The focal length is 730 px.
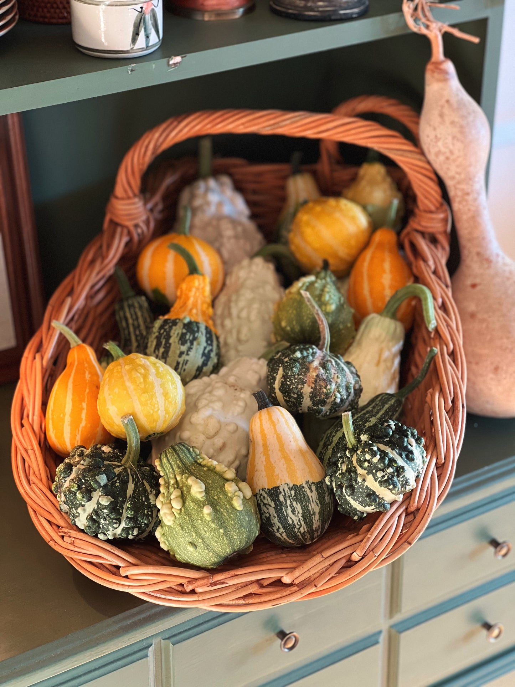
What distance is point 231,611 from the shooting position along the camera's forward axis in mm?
725

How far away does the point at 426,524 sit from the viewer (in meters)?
0.77

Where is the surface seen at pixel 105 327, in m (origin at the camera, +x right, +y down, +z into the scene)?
(-0.23, -0.02, 1.09)

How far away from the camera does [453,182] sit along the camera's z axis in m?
1.02

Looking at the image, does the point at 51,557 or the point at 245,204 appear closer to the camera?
the point at 51,557

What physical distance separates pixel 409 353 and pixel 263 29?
0.48 m

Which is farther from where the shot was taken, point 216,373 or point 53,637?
point 216,373

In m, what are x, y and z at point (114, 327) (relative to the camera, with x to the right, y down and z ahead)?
(-0.22, -0.02, 1.11)

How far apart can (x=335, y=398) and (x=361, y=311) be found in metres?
0.27

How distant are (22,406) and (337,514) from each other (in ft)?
1.35

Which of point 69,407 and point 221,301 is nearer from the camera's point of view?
point 69,407

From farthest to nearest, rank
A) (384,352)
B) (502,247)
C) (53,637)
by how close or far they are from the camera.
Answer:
(502,247) > (384,352) > (53,637)

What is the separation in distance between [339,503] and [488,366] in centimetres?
36

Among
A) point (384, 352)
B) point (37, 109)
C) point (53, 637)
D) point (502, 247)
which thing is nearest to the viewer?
point (53, 637)

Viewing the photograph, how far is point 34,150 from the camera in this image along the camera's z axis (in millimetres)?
1156

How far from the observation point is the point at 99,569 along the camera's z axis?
744 mm

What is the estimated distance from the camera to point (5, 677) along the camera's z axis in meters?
0.72

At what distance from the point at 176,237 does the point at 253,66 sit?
383 millimetres

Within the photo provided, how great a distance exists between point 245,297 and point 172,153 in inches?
14.9

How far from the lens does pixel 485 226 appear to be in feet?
3.41

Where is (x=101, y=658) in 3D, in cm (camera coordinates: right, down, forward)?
(-16, 33, 76)

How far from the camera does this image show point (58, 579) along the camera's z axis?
827mm

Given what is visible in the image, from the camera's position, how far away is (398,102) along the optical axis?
112cm
